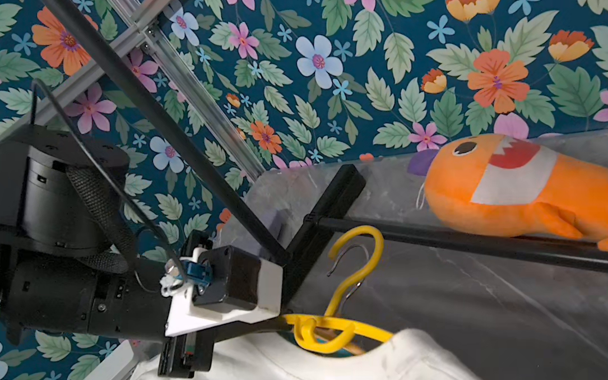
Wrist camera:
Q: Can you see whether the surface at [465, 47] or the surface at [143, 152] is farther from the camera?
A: The surface at [143, 152].
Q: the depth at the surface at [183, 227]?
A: Approx. 0.878 m.
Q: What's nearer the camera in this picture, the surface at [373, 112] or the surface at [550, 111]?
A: The surface at [550, 111].
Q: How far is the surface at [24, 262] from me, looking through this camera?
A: Approx. 0.223 m.
